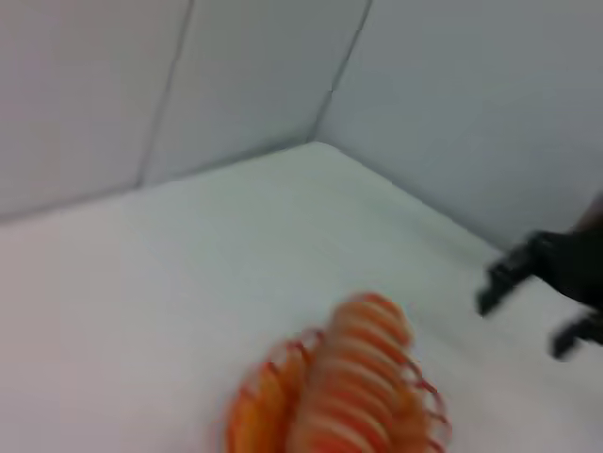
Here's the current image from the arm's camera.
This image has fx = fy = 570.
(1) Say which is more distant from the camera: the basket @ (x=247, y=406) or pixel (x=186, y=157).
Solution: Pixel (x=186, y=157), by depth.
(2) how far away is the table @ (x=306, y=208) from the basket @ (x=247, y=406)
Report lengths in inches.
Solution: Estimated: 13.5 in.
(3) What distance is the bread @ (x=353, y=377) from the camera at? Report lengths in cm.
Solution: Its depth is about 36.4 cm.
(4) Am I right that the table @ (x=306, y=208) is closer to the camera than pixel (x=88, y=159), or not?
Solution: no
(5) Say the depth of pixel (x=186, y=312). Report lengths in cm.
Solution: About 44.4 cm from the camera.
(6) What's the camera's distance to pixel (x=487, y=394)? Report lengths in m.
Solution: I'd estimate 0.512 m.
